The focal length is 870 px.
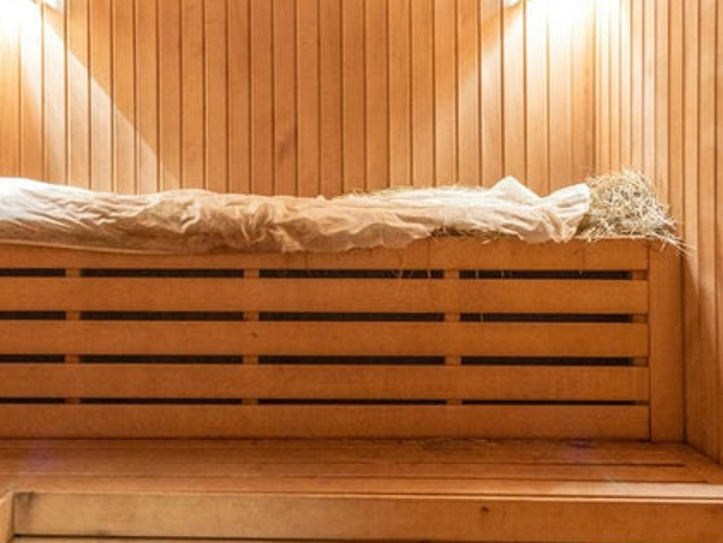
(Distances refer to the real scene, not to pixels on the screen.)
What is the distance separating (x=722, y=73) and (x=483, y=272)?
0.91m

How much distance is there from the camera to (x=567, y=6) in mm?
3911

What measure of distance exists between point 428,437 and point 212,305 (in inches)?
31.9

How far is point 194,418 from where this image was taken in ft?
9.13

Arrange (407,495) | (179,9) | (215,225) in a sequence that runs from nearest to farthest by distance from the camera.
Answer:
(407,495), (215,225), (179,9)

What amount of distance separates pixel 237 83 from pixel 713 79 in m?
2.07

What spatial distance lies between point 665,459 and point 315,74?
7.26 ft

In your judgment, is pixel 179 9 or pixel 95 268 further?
pixel 179 9

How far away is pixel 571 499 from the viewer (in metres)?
2.30

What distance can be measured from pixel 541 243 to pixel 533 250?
0.11ft

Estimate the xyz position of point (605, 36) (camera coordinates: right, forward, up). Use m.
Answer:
(1.01, 3.64, 0.98)

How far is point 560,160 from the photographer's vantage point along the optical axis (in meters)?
3.99

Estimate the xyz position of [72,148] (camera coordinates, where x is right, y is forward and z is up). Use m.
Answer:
(-1.34, 3.89, 0.57)

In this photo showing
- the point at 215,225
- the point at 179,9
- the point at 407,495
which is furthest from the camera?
the point at 179,9

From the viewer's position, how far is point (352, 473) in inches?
97.1

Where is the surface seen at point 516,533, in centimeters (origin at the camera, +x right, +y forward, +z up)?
(38, 228, -66)

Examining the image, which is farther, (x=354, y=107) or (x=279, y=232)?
(x=354, y=107)

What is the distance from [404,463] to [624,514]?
24.2 inches

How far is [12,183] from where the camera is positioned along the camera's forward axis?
2.94m

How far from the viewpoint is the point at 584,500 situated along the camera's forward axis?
2.29 metres

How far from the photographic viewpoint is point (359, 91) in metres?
3.94

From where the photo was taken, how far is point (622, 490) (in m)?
2.36

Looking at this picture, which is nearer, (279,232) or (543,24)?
(279,232)
